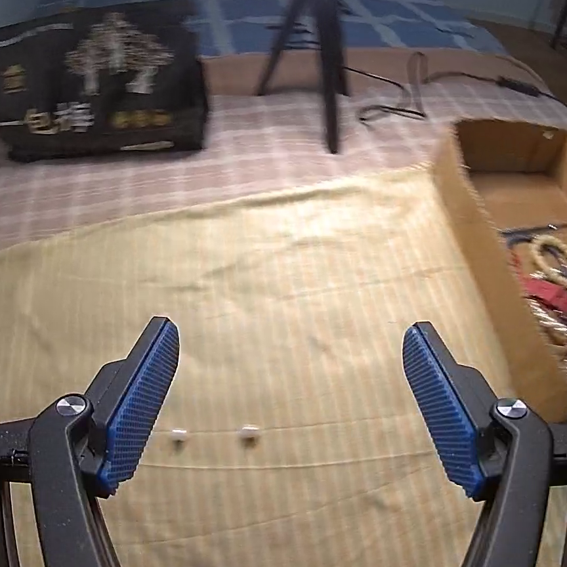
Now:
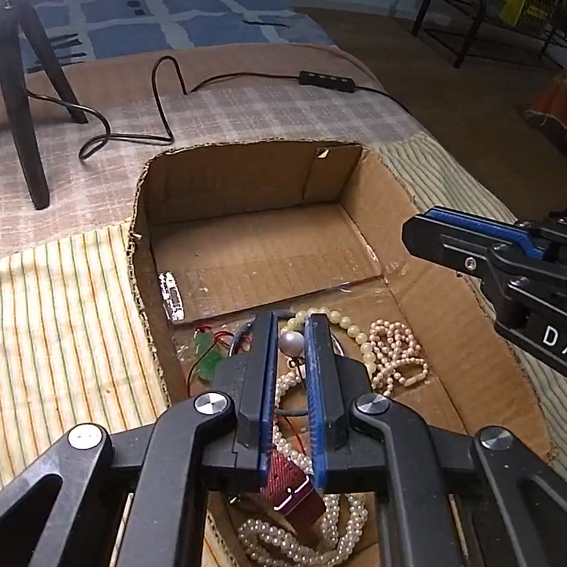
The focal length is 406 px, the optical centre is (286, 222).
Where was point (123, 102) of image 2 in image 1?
[378, 84]
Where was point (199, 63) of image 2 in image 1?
[422, 61]
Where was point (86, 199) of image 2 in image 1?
[376, 149]
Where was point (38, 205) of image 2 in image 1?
[332, 150]
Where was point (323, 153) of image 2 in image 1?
[549, 135]
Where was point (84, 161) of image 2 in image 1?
[364, 122]
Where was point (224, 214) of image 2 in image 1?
[481, 170]
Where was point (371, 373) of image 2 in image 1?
out of view
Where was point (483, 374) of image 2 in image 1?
out of view
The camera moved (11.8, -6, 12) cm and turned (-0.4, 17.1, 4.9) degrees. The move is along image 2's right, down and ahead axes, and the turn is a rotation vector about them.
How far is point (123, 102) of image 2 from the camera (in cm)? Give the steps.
Same point in image 1: (378, 84)
Lens distortion: too large to triangulate
Estimated depth ~ 37.5 cm
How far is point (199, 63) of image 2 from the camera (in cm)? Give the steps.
Same point in image 1: (422, 61)
Lens distortion: too large to triangulate
Estimated depth ~ 45.5 cm
